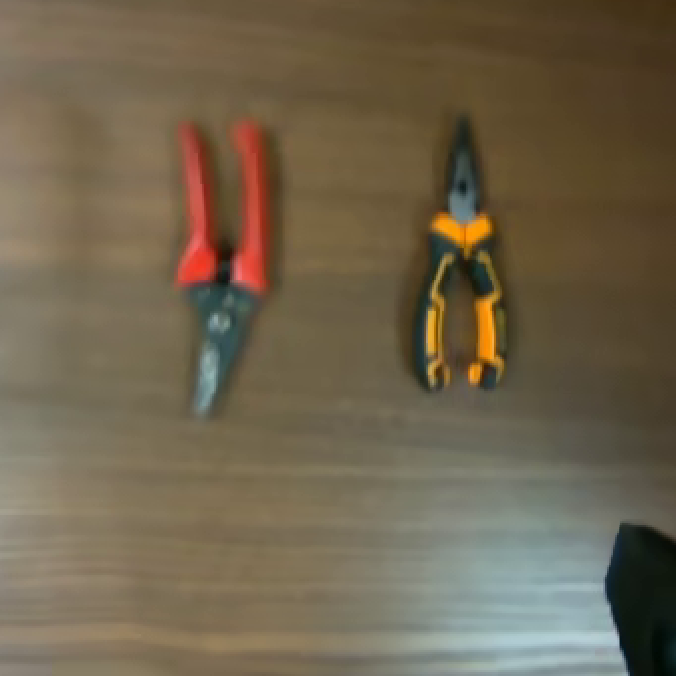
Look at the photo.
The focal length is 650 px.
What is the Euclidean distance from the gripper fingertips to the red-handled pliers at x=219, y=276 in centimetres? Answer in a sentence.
Measured at the fingertips, my distance to the red-handled pliers at x=219, y=276 is 28.9 cm.
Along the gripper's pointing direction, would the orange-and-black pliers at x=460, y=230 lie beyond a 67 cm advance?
nope
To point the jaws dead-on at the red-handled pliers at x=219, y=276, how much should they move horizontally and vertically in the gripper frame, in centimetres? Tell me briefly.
Move 4.9 cm to the left and 6.3 cm down.
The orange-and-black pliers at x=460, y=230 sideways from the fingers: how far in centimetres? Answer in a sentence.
The lateral move that lines the hand up with the orange-and-black pliers at x=460, y=230 is 9.2 cm to the right.
